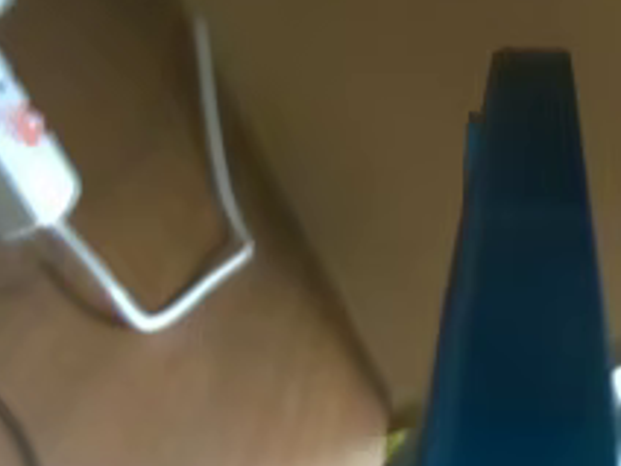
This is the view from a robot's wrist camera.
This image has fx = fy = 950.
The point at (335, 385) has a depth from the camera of 34.5 inches.
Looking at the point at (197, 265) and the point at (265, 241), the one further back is the point at (265, 241).
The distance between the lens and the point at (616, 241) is 34.6 inches.
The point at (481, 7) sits 32.1 inches from the camera.
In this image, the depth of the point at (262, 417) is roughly 28.2 inches.
